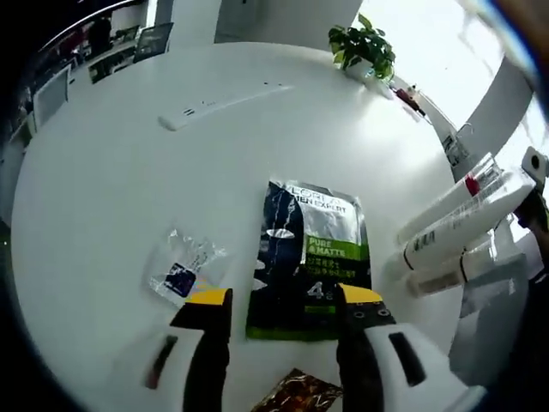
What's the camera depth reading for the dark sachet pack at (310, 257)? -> Approx. 6.2 inches
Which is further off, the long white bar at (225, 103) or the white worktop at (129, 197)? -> The long white bar
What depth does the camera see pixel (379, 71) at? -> Approx. 23.9 inches
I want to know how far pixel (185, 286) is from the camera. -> Approx. 4.7 inches
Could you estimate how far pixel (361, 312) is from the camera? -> Approx. 2.9 inches
